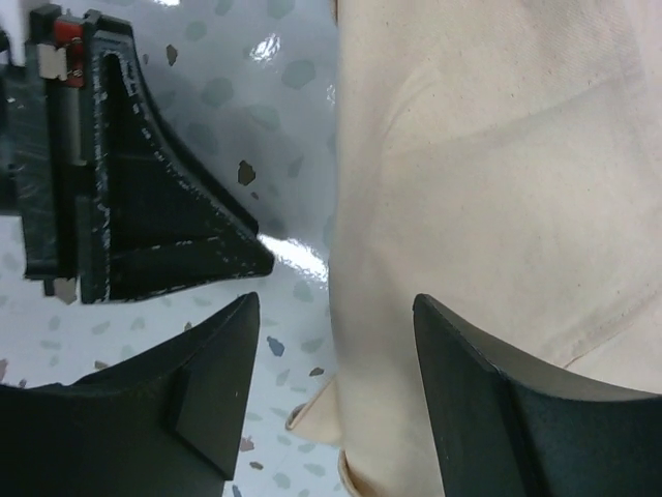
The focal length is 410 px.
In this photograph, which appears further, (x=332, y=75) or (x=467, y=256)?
(x=332, y=75)

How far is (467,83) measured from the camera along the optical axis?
0.468ft

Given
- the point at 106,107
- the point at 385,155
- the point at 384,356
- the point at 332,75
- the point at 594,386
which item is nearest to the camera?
the point at 594,386

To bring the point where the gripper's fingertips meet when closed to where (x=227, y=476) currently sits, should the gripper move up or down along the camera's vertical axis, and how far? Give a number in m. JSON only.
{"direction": "down", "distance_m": 0.042}

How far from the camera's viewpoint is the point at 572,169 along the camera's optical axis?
0.517ft

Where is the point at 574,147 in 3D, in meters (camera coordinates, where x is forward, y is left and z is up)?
(0.154, -0.090, 0.041)

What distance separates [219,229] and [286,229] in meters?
0.065

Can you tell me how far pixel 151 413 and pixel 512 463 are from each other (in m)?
0.059

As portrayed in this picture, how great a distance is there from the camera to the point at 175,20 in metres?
0.210

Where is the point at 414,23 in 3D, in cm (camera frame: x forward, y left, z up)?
(13.3, -2.5, 7.6)

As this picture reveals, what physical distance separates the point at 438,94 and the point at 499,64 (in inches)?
0.86

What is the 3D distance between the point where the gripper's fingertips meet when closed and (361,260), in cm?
3.4

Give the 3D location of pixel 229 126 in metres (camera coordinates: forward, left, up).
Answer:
(0.226, 0.061, 0.071)

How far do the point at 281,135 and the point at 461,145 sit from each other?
11.0 cm

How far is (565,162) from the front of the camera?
0.157 m

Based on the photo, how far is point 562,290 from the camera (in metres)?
0.172

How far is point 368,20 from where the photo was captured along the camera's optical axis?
13.0 centimetres

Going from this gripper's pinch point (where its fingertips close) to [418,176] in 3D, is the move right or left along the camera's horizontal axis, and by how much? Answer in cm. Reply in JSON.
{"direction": "right", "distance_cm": 3.3}

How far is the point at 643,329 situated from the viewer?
17.8 cm

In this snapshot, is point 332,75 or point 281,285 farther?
point 281,285

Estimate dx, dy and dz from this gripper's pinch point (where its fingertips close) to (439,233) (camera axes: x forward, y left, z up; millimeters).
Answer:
(22, -43, 27)

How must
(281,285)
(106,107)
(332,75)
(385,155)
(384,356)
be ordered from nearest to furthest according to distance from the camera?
(106,107) < (385,155) < (384,356) < (332,75) < (281,285)

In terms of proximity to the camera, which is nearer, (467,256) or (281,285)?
(467,256)

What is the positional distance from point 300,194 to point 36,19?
0.141 metres

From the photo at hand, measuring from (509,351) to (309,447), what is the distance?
0.777 feet

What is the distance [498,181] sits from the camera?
0.528 feet

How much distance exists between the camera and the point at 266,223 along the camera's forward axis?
0.794 ft
